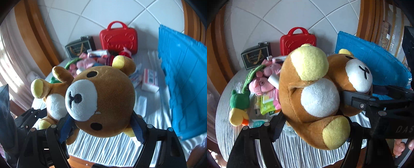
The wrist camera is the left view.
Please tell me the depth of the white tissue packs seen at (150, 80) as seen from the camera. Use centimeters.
About 33.5 cm.
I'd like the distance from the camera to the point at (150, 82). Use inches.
About 12.9 in.
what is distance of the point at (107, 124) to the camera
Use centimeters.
About 7.8 cm.
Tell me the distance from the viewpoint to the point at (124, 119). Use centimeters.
About 8.2 cm.
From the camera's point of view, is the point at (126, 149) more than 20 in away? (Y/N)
N.
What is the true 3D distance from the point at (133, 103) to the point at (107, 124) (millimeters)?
About 37 mm.
